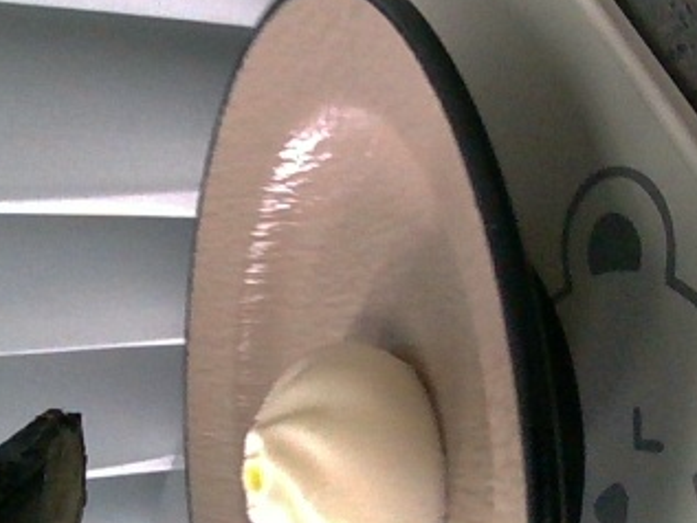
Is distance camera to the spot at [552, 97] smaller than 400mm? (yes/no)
yes

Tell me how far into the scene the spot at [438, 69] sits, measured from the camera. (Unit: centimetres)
The spot at [438, 69] sits about 15.3cm away.

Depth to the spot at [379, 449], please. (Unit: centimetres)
The camera is 18.8cm from the spot at [379, 449].

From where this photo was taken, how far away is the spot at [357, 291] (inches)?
It's roughly 9.3in from the lens.

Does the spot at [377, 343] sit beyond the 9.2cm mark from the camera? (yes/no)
yes

